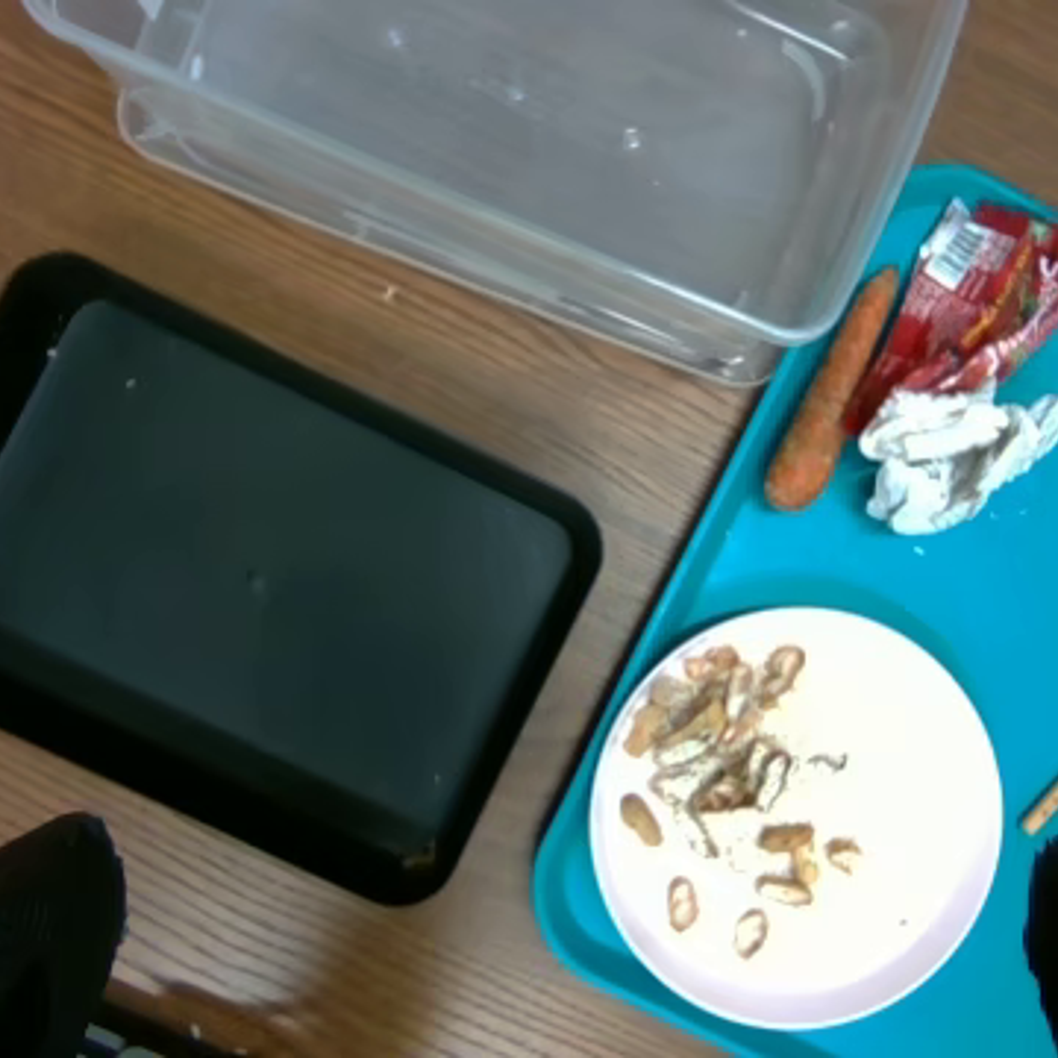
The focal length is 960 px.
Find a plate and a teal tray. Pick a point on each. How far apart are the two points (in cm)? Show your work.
Plate: at (880, 706), depth ≈ 43.5 cm
Teal tray: at (1056, 592), depth ≈ 45.4 cm
Difference in the image plane ≈ 10.4 cm
Depth difference = 45.4 - 43.5 = 1.9 cm
Straight-line distance = sqrt(difference in the image plane^2 + depth difference^2) = sqrt(10.4^2 + 1.9^2) = 10.6 cm
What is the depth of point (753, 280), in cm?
44.7
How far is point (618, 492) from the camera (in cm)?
44.1
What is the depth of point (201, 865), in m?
0.42
